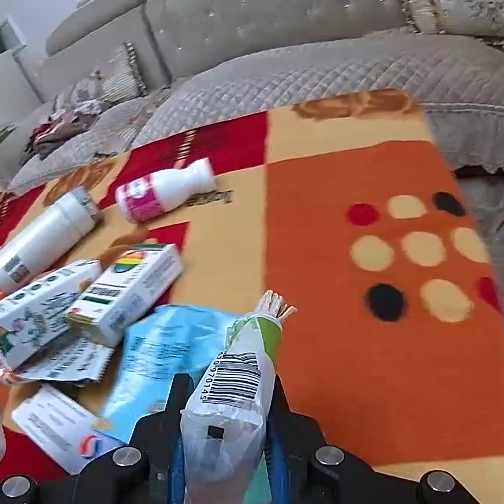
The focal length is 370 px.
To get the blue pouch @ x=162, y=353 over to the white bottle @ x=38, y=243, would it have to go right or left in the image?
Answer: left
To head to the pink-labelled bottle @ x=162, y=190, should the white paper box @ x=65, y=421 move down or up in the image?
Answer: up
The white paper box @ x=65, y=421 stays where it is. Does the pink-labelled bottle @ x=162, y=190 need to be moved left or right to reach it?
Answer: left
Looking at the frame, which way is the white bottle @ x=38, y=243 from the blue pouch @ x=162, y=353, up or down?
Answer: up
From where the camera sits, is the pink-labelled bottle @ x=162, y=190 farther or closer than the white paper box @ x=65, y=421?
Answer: farther
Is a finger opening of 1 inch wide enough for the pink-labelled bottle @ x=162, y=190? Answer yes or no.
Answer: no
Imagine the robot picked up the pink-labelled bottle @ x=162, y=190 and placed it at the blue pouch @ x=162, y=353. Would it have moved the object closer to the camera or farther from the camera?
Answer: closer
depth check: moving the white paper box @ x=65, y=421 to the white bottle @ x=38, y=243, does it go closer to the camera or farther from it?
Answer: farther
